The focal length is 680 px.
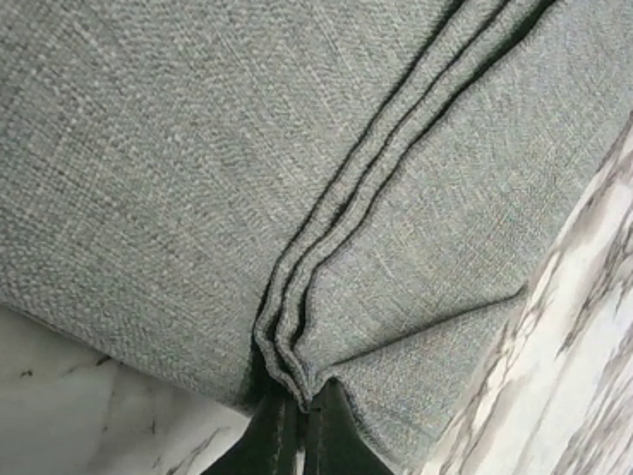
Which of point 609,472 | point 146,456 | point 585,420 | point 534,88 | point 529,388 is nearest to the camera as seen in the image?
point 146,456

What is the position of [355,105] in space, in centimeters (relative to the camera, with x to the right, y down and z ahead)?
(0.8, -2.6, 13.8)

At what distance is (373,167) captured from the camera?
0.146m

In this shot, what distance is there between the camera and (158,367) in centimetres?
12.5

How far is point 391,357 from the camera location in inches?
6.60

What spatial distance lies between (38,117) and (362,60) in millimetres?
64

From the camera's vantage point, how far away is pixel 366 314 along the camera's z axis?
0.519ft

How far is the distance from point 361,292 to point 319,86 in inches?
1.91

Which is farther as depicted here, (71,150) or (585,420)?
(585,420)

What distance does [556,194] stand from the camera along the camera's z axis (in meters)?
0.199

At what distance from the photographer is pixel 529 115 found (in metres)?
0.175

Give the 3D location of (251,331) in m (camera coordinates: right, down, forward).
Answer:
(-0.013, 0.020, 0.139)

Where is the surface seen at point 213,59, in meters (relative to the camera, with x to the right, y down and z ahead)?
(-0.016, -0.028, 0.112)

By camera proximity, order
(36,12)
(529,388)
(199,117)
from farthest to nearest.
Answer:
1. (529,388)
2. (199,117)
3. (36,12)

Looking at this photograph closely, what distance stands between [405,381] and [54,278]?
0.099 meters

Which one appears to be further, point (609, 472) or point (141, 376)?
point (609, 472)

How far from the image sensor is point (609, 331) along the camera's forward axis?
33.6cm

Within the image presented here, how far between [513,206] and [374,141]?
60mm

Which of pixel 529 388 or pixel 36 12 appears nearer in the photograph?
pixel 36 12

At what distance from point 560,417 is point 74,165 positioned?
302 mm

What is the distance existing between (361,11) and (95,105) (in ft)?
0.180

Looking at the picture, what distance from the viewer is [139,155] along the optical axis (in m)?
0.108

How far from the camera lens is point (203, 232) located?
0.122 metres
